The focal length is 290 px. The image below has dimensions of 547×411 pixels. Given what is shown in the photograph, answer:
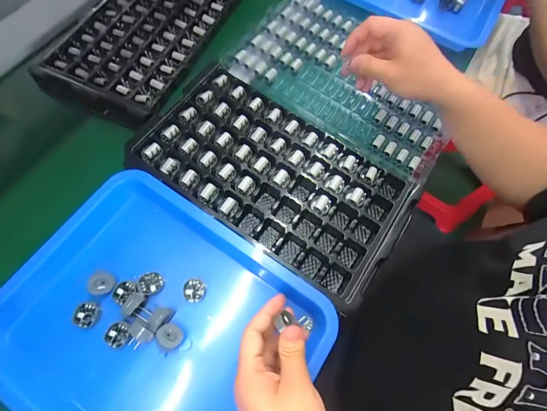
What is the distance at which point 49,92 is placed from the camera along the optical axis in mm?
464

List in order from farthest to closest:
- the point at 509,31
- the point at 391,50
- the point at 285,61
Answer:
the point at 509,31
the point at 285,61
the point at 391,50

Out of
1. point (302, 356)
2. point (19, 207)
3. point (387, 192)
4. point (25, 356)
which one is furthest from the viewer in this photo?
point (19, 207)

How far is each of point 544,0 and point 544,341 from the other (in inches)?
32.61

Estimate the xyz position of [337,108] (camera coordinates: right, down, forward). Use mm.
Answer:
(100, -149, 456)

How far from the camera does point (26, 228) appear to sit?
3.427ft

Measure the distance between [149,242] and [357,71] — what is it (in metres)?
0.372

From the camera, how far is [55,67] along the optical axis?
17.97 inches

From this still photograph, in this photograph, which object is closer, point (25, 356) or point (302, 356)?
point (302, 356)

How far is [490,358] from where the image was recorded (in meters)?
0.248

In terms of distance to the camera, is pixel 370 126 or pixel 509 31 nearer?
pixel 370 126

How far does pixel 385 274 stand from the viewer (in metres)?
0.424

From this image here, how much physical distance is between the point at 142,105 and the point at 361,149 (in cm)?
33.2

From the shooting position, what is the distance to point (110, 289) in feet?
1.123

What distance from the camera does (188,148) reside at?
40.0 cm

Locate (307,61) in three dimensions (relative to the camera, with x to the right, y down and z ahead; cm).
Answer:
(5.6, -24.1, 49.4)

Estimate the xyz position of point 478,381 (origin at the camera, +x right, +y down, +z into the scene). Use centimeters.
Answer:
(17.1, 14.6, 24.5)

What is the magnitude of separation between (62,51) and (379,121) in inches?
20.29

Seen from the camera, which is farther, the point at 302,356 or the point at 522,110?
the point at 522,110

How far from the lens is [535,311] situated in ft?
0.732

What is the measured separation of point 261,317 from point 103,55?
1.545ft

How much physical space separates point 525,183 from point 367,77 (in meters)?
0.261

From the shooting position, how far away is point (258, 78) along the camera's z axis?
46.9 cm
